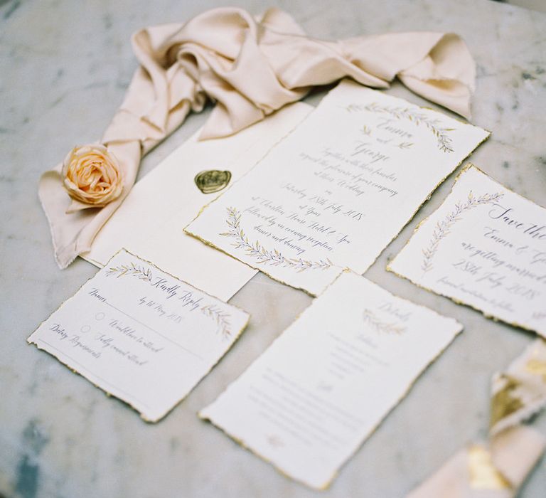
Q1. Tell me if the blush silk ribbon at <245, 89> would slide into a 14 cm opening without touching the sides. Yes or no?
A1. yes

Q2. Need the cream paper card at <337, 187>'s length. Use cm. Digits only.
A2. 18.5

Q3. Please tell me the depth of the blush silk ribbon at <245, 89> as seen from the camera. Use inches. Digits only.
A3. 26.5

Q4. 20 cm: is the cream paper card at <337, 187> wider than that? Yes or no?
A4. no

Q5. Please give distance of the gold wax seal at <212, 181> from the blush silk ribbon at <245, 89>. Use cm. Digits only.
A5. 7.8

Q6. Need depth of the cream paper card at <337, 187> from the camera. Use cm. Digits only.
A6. 62.7

